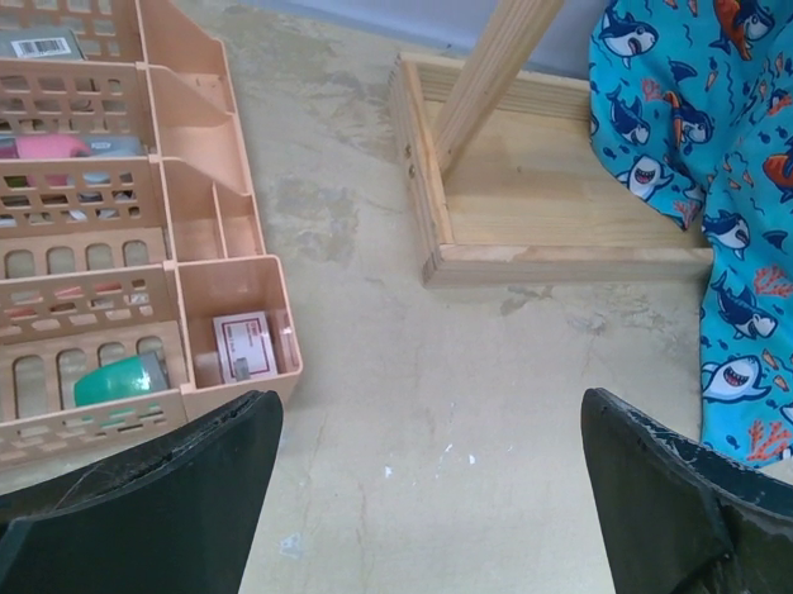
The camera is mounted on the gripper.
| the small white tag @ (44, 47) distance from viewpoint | 39 centimetres |
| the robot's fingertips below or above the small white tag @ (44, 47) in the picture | below |
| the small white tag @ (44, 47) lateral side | left |
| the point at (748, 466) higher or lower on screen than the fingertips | lower |
